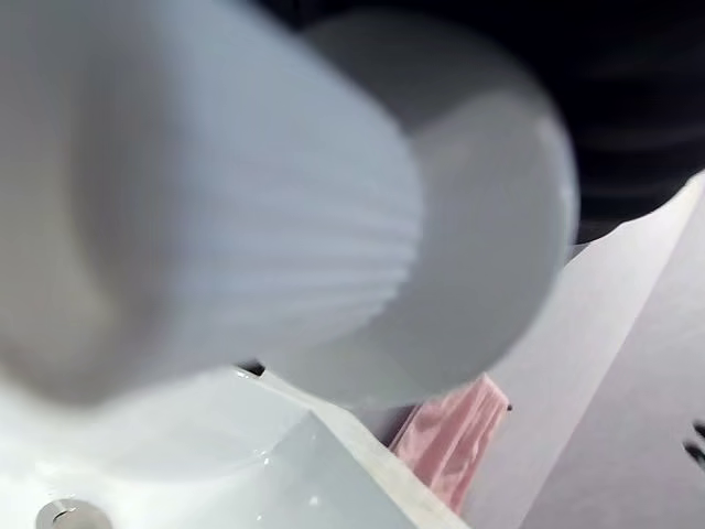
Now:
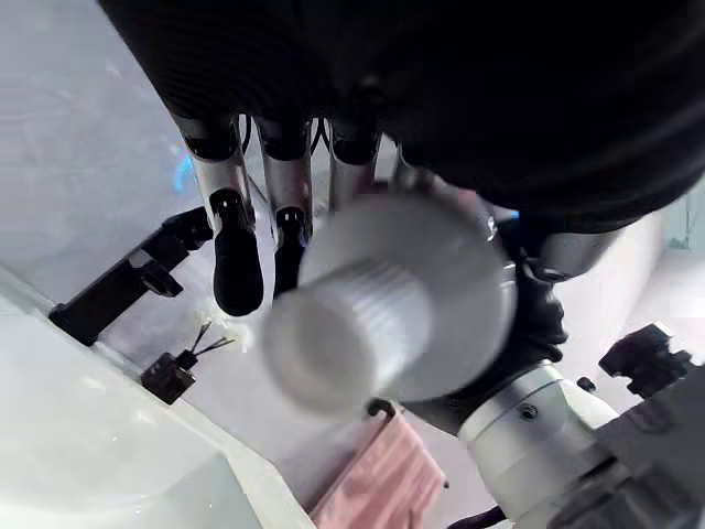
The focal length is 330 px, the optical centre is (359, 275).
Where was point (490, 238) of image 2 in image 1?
moved
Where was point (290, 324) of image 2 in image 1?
moved
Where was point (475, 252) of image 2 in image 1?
moved
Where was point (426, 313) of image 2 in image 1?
moved
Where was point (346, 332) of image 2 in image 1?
moved
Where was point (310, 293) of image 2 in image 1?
moved
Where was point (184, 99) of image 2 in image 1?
on the gripper
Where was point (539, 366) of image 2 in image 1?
moved
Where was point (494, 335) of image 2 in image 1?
moved
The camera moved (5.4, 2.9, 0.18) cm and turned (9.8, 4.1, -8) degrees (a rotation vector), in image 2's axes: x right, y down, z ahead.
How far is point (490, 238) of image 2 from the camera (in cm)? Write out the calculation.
Same point in image 1: it moved, so can't triangulate
Estimated depth ≈ 12.2 cm
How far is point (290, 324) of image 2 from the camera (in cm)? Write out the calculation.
Same point in image 1: it moved, so can't triangulate
Estimated depth ≈ 8.3 cm
